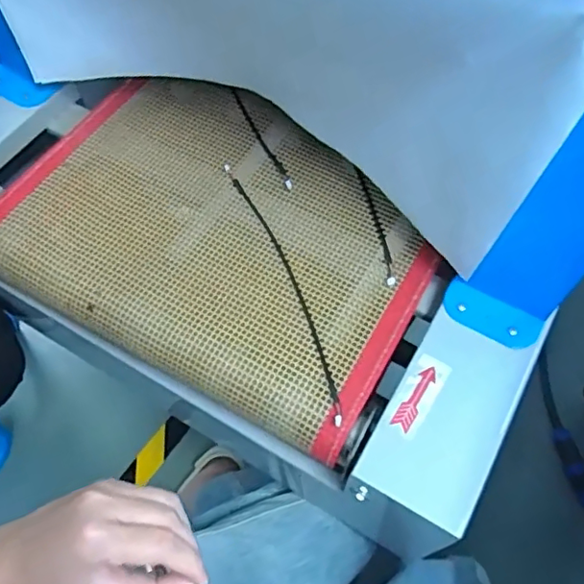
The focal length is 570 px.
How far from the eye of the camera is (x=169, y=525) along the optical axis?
316mm

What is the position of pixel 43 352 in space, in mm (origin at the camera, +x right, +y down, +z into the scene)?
(-497, 120, 1151)

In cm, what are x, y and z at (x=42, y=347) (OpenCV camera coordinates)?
(-49.9, 11.1, 115.0)

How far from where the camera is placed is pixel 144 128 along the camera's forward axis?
1.933ft

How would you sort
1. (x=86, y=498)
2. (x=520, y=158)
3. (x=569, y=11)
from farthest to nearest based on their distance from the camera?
1. (x=520, y=158)
2. (x=86, y=498)
3. (x=569, y=11)

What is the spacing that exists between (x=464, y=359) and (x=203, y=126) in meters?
0.35

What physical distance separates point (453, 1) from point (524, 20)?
41mm

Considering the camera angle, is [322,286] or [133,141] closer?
[322,286]

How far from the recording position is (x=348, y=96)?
47.5 cm

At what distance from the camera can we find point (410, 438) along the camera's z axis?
1.400 feet

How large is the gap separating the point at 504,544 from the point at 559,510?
0.448 feet

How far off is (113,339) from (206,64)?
26.8 centimetres

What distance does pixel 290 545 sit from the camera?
0.53 m

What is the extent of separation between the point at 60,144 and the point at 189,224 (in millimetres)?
172

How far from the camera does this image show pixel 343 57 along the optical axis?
0.44m

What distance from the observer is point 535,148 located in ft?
1.15

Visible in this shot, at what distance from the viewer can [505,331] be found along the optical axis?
0.47 metres

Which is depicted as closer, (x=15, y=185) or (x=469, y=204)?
(x=469, y=204)

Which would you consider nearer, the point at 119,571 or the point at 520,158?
the point at 119,571

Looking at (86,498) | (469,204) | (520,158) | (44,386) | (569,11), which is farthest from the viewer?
(44,386)

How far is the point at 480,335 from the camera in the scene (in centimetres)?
46.6

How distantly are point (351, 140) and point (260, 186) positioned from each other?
0.10m

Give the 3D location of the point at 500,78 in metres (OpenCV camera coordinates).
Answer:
(0.123, -0.125, 0.337)
